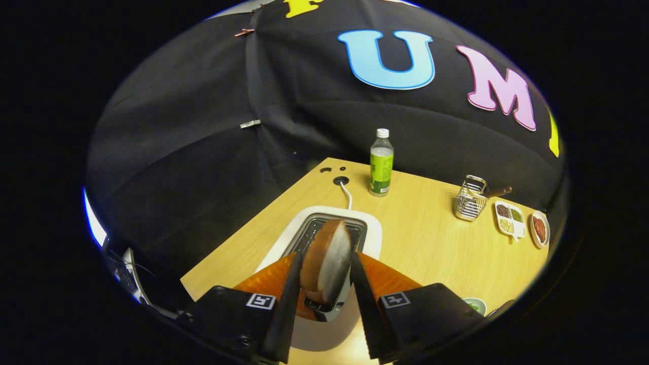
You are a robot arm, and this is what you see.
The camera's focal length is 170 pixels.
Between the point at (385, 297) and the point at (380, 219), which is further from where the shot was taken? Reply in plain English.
I'd go with the point at (380, 219).
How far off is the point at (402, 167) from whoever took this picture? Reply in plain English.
Its depth is about 578 millimeters.
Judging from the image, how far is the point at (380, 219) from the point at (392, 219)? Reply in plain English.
I get 30 millimeters.
